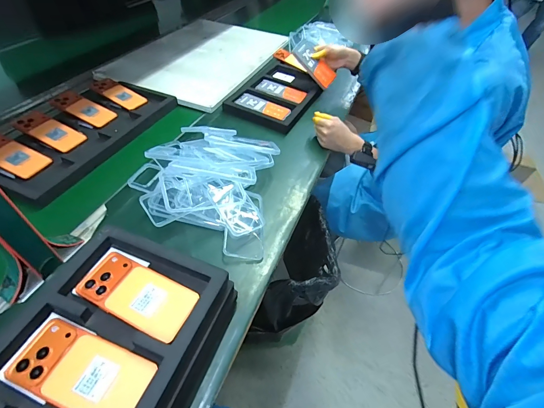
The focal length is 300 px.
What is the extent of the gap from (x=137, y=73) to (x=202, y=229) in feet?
2.428

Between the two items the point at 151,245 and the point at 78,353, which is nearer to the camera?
the point at 78,353

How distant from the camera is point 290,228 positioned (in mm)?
636

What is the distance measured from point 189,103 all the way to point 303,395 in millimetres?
1084

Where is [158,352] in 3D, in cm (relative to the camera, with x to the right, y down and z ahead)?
(-14.2, 18.5, 36.8)

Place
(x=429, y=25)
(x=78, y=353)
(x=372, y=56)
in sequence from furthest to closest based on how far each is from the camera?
(x=78, y=353), (x=372, y=56), (x=429, y=25)

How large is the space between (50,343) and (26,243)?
0.586 ft

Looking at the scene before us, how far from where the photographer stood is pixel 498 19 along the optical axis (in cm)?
63.0

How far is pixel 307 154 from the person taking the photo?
0.830 meters

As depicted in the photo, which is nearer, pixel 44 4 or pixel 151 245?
pixel 151 245

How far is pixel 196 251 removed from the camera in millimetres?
555

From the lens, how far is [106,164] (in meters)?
0.801

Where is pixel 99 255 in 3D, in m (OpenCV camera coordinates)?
(-0.271, 0.081, 0.464)

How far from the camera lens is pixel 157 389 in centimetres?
34.1

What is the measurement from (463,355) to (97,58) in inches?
80.08

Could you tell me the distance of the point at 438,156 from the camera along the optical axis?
0.879 ft

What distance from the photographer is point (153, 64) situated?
1107 millimetres

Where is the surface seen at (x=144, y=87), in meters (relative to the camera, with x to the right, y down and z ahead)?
(-0.406, -0.369, 0.937)

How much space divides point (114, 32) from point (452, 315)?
6.862 feet

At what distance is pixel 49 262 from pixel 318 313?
104.4cm

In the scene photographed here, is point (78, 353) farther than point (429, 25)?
Yes

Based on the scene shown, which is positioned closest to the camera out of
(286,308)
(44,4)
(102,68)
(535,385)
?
(535,385)

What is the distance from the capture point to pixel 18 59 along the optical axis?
146.6cm
